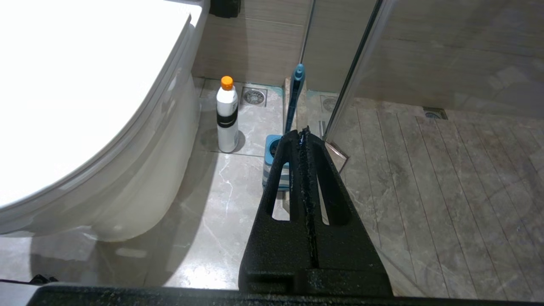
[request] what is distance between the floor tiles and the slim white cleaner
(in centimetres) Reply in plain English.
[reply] That's roughly 24.5 centimetres.
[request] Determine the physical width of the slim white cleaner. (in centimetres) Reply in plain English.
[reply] Around 6.2 centimetres across.
